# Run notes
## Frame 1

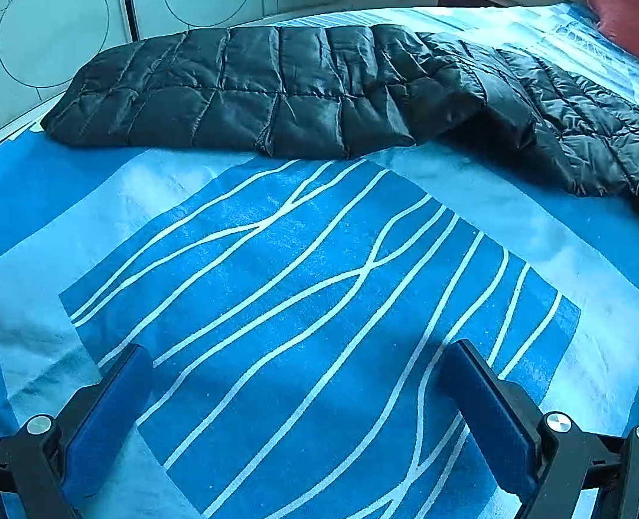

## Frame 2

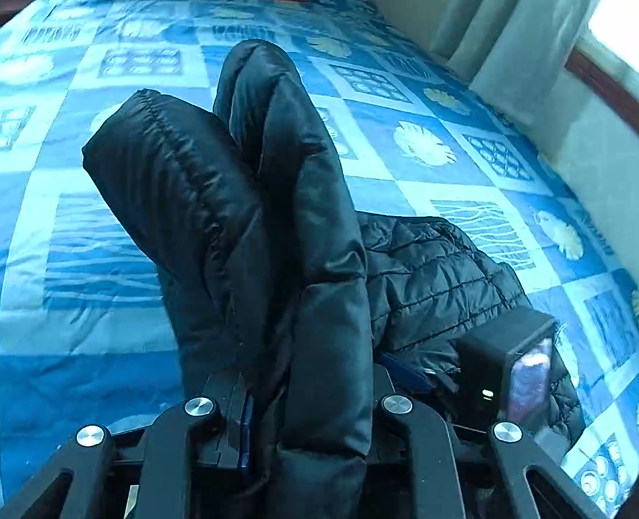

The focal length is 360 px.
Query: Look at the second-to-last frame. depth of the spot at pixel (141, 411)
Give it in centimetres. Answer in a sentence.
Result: The spot at pixel (141, 411) is at a depth of 8.8 cm.
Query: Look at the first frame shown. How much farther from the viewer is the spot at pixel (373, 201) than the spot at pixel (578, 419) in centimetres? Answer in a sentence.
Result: The camera's distance to the spot at pixel (373, 201) is greater than its distance to the spot at pixel (578, 419) by 5.4 cm.
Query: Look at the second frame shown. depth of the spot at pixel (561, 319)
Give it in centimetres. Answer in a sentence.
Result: The distance between the lens and the spot at pixel (561, 319) is 45.0 cm.
